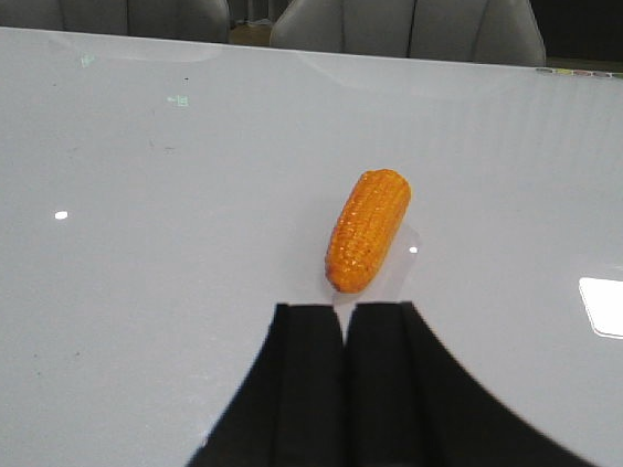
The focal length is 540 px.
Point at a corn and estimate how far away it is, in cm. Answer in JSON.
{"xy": [368, 223], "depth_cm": 38.8}
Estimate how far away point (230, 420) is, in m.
0.075
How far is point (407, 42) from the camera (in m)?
1.037
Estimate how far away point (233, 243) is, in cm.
42.5
